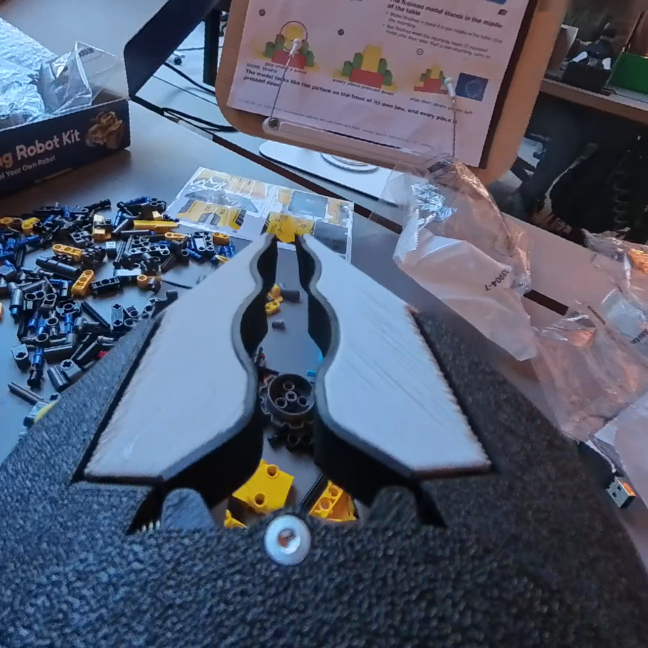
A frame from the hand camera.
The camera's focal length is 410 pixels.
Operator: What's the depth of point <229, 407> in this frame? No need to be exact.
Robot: Approximately 0.07 m
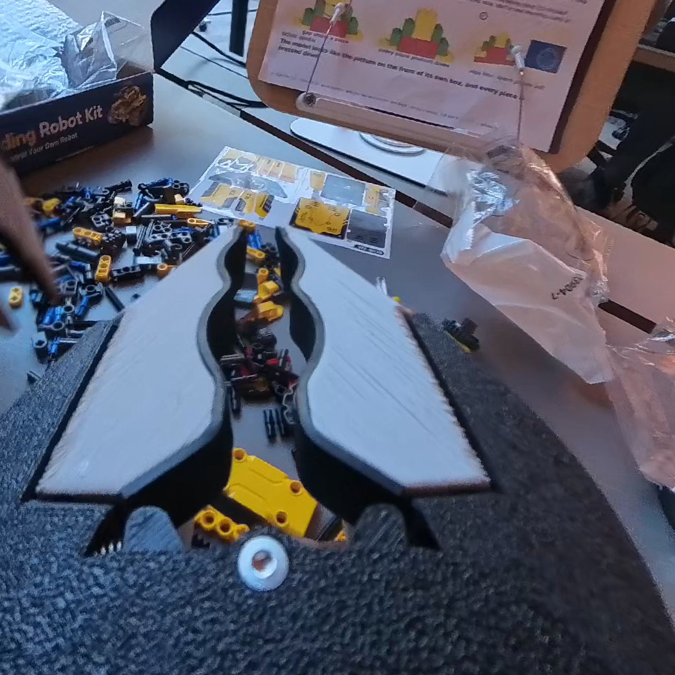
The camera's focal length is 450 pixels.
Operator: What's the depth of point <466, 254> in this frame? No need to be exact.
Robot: Approximately 0.29 m
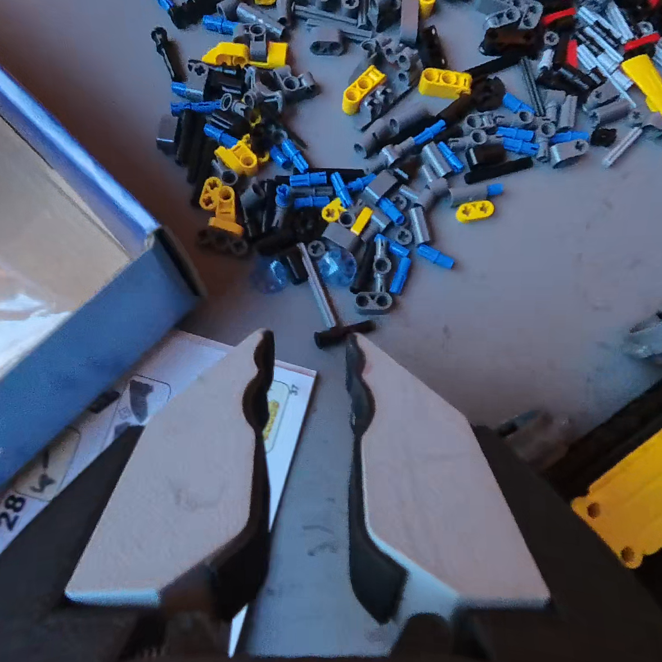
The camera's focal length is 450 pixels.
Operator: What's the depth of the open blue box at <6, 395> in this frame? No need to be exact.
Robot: Approximately 0.12 m
